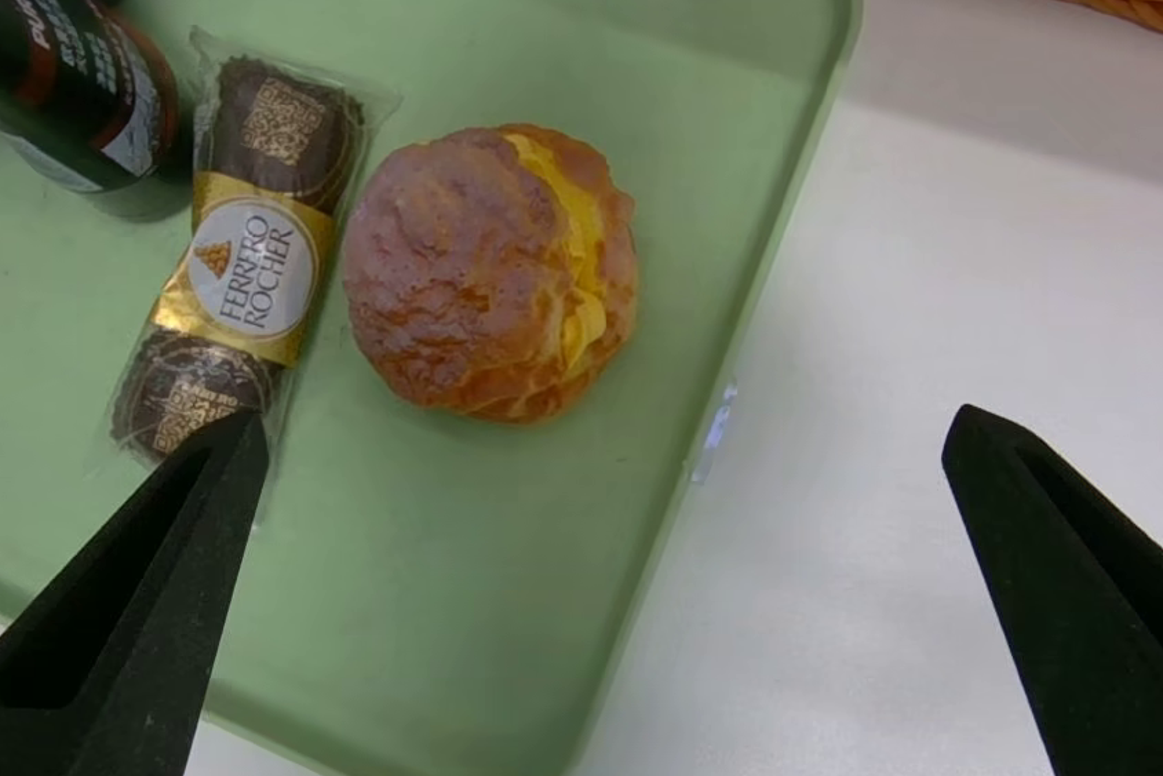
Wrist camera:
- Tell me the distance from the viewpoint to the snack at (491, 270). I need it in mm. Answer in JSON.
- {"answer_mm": 200}
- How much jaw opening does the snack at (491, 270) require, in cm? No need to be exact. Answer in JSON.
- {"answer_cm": 7}
